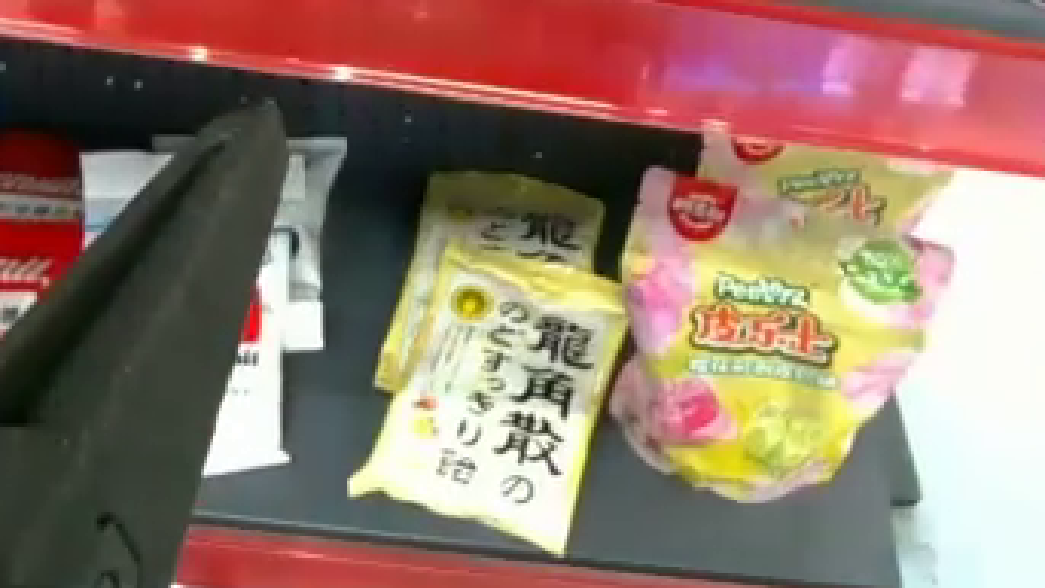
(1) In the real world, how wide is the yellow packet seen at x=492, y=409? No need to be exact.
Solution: 5 in, roughly.
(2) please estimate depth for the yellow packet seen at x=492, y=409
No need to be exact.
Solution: 25 in.
